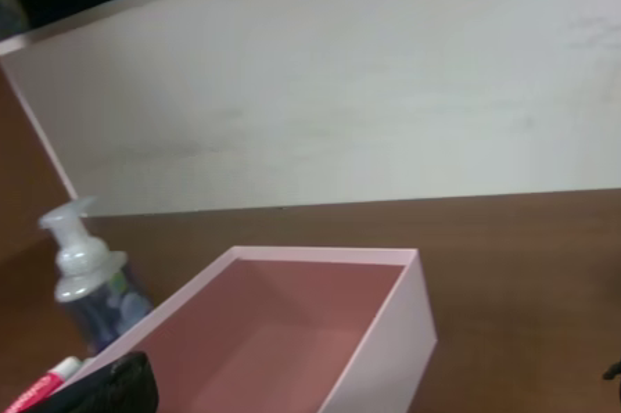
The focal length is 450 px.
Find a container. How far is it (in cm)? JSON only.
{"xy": [383, 370], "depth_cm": 29.4}
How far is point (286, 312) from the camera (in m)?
0.45
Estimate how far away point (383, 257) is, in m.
0.36
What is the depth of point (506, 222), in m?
0.55
